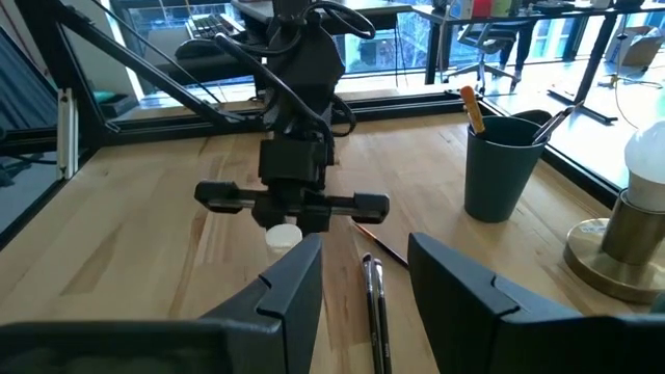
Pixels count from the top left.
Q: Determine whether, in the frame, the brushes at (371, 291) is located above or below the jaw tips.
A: below
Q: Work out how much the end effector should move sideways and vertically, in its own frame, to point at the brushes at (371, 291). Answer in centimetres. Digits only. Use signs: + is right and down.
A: [1.9, 14.8]
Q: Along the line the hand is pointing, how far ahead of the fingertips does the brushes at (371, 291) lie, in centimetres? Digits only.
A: 16.6
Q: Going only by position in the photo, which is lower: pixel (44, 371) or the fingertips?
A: pixel (44, 371)
